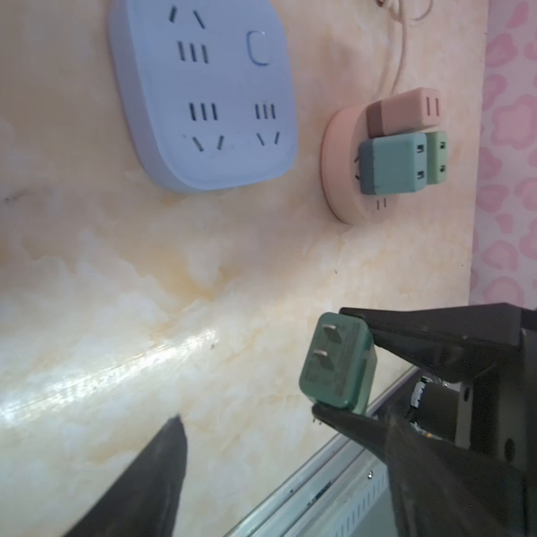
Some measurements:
1. From the gripper's fingertips, which is farther away: the white adapter seen at (198, 39) or the pink round socket seen at (356, 207)?
The pink round socket.
2. The teal plug seen at (393, 157) is fixed. To meet it, should the white adapter seen at (198, 39) go farther from the camera or closer to the camera? Reply with one of those two words.
Farther.
3. From the camera's view, does the teal plug seen at (393, 157) sit left or right of the gripper?
Right.
